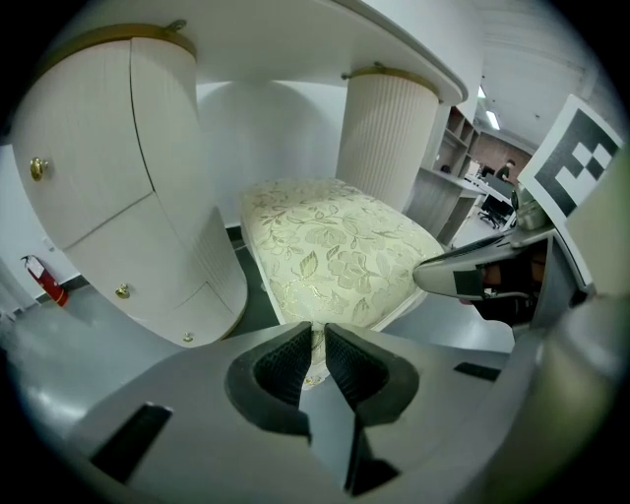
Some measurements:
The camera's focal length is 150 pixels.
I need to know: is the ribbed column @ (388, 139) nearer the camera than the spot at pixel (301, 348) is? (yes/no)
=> no
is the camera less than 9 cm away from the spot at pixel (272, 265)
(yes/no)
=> no
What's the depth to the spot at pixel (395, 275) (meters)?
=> 0.14 m from the camera.
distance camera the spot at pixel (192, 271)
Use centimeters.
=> Estimated at 25 cm.
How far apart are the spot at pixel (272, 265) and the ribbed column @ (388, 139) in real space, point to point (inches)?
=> It's about 17 in.
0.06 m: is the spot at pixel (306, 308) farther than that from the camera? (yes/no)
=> yes
